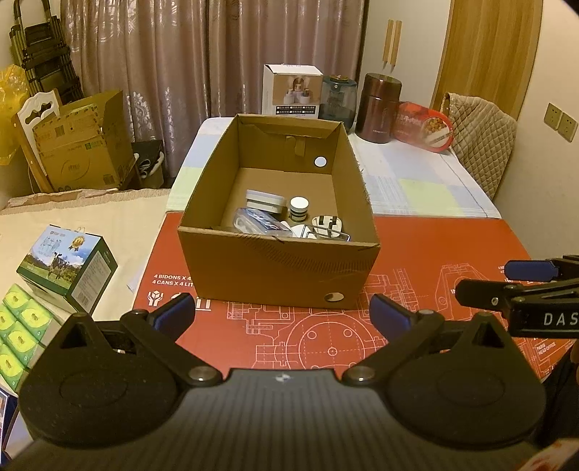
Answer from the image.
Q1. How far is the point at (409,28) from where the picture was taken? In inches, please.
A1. Its depth is about 30.7 in.

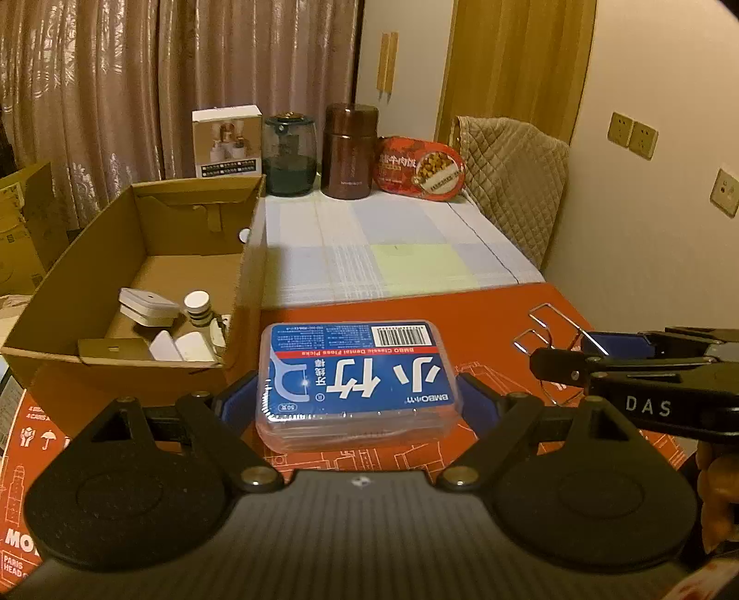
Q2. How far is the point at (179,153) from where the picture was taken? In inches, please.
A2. Its depth is about 50.7 in.

